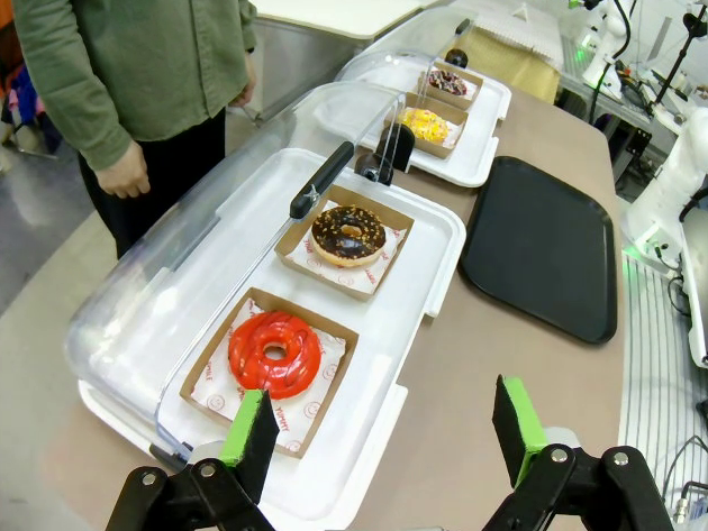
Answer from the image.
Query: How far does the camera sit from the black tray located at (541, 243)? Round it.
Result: 60 centimetres
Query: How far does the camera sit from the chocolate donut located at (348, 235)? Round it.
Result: 52 centimetres
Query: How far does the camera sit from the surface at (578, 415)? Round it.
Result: 43 centimetres
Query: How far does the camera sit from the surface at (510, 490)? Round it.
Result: 37 centimetres
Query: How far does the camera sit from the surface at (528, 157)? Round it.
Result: 75 centimetres
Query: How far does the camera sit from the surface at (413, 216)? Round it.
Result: 58 centimetres
